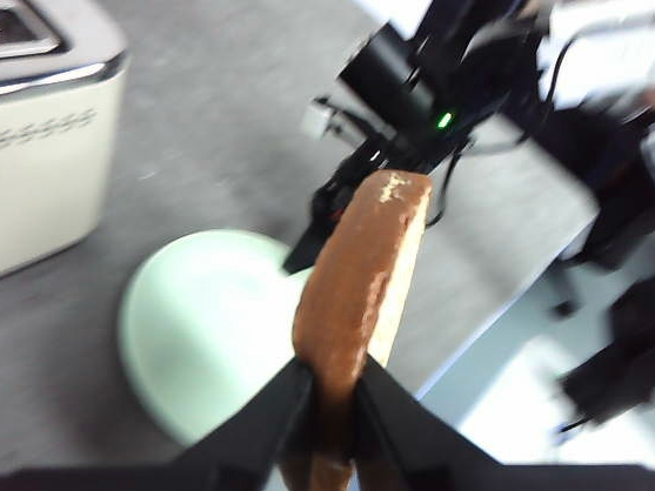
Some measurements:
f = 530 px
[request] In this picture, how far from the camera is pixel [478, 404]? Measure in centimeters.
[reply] 51.4
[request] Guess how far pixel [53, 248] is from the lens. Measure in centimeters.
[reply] 41.6
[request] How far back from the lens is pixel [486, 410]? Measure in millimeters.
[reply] 512
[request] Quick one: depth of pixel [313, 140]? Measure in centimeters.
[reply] 69.5
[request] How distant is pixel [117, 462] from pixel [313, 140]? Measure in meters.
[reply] 0.457
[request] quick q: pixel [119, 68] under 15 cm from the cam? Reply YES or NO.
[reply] NO
